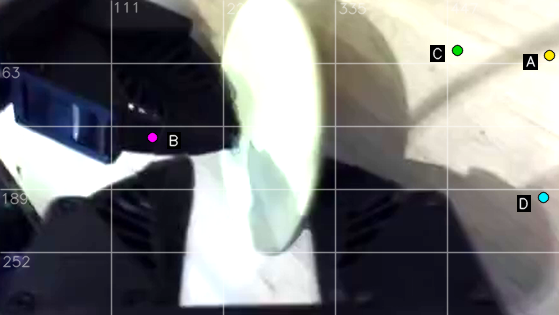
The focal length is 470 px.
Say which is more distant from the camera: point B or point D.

point B

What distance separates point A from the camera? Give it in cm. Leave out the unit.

16.2

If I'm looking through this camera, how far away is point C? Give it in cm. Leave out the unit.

17.9

